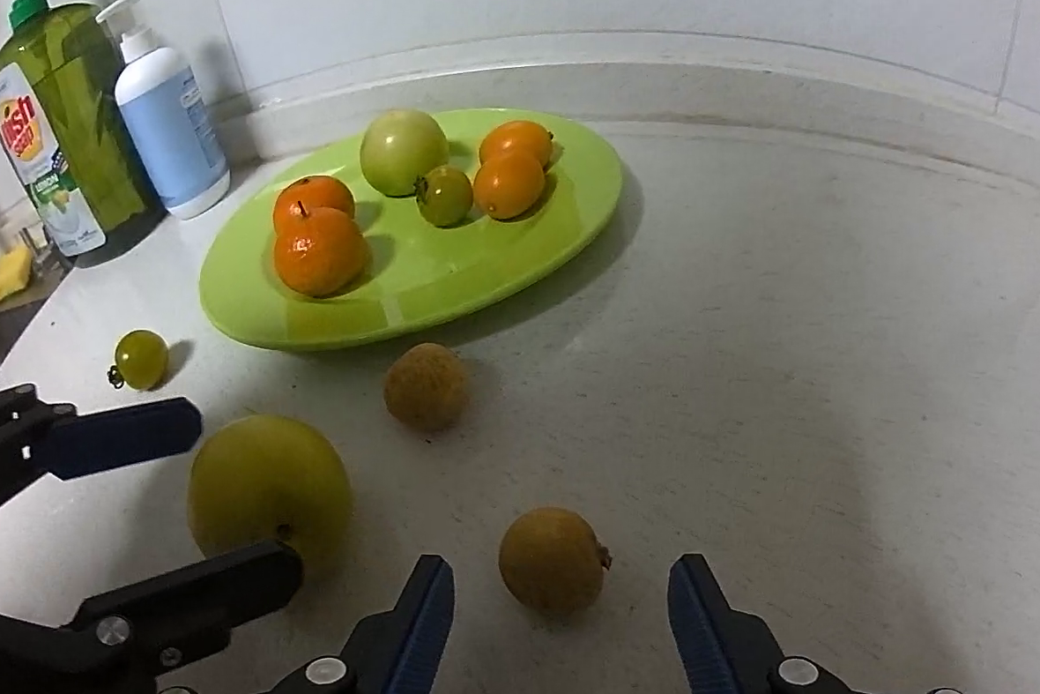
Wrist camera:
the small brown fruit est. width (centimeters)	3
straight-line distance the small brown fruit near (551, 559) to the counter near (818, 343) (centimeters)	14
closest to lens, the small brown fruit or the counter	small brown fruit
